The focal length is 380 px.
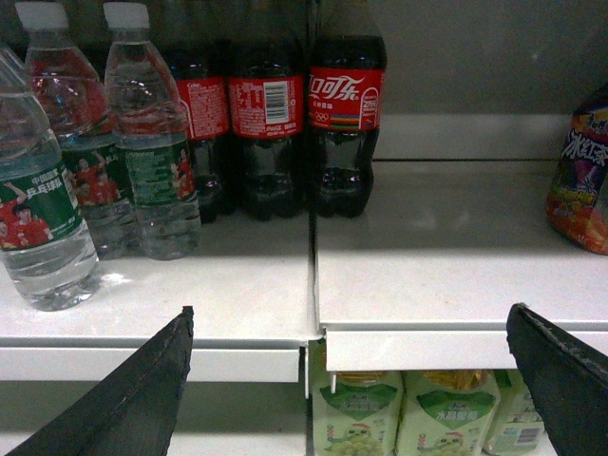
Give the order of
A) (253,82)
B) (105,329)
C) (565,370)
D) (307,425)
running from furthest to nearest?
(307,425), (253,82), (105,329), (565,370)

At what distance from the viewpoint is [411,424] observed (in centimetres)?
39.7

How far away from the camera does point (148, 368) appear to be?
0.078 meters

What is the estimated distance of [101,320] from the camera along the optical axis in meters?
0.310

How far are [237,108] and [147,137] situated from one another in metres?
0.104

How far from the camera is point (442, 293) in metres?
0.324

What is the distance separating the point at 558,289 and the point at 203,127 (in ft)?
1.209

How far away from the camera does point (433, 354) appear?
287 millimetres

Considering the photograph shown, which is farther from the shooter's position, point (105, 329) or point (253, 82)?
point (253, 82)

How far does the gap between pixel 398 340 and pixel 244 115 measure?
26.2 cm

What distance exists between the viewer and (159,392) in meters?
0.081

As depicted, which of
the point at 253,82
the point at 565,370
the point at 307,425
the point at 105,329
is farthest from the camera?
the point at 307,425

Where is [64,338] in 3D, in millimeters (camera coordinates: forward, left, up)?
(294, 192, -81)

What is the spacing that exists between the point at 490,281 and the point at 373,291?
0.356 feet

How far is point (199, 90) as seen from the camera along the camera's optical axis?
373mm

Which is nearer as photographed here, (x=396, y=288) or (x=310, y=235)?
(x=396, y=288)

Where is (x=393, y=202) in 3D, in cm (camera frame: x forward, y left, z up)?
(48.3, -10.6, 4.2)

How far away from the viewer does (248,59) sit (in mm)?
367

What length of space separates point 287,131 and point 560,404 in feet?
1.176

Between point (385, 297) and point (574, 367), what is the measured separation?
9.57 inches

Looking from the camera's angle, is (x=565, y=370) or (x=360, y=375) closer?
(x=565, y=370)

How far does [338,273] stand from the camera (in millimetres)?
351

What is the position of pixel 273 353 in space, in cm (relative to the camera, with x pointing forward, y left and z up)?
(29.3, 2.9, -9.2)
